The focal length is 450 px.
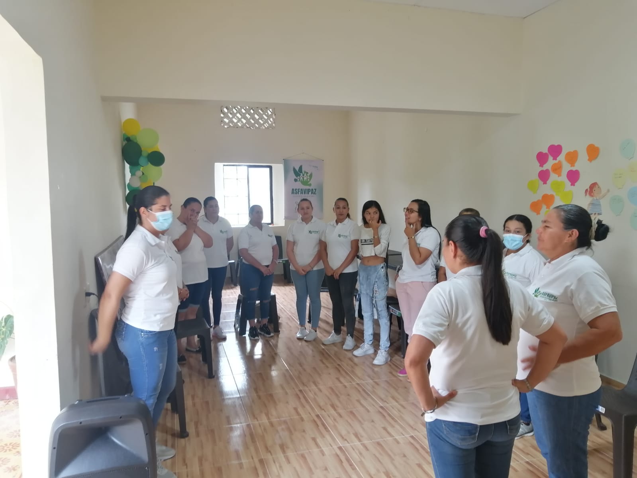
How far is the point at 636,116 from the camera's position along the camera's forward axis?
3064 mm

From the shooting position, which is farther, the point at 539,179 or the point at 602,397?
the point at 539,179

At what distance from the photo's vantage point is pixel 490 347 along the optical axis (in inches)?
51.9

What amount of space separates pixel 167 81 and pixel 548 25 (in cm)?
314

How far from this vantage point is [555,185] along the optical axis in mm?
3736

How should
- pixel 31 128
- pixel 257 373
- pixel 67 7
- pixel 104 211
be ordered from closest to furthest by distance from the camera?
pixel 31 128 → pixel 67 7 → pixel 104 211 → pixel 257 373

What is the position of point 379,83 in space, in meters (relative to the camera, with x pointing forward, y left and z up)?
(3.69, -0.50, 1.28)

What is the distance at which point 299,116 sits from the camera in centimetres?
797

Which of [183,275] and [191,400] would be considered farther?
[183,275]

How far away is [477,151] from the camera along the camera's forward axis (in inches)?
186

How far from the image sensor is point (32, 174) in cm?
175

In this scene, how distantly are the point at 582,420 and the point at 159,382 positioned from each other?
5.98 feet

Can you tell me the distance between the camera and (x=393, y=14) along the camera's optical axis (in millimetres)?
3676

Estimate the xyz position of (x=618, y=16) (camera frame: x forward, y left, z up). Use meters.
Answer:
(3.17, -2.12, 1.57)

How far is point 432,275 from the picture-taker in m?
3.54

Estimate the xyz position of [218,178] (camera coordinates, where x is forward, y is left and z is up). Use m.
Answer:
(7.71, 1.72, 1.04)

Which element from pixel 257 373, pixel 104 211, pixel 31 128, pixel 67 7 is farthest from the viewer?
pixel 257 373

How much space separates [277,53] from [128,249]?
2115 millimetres

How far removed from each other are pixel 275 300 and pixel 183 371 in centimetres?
137

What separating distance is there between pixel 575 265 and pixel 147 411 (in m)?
1.71

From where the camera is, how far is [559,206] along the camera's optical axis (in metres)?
1.75

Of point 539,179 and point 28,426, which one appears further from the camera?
point 539,179

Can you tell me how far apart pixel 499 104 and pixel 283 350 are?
302 centimetres
